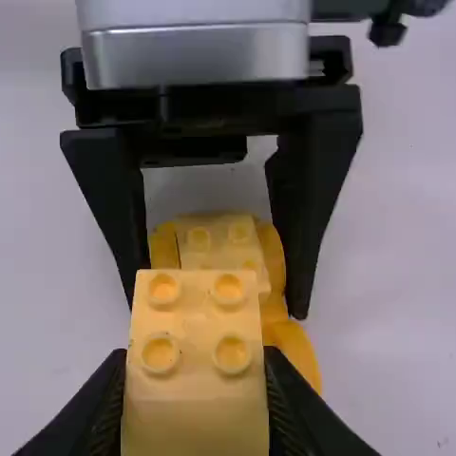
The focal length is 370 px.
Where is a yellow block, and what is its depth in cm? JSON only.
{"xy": [195, 384], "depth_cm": 8.2}
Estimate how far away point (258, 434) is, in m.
0.080
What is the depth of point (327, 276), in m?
0.184
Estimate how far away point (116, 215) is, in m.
0.128
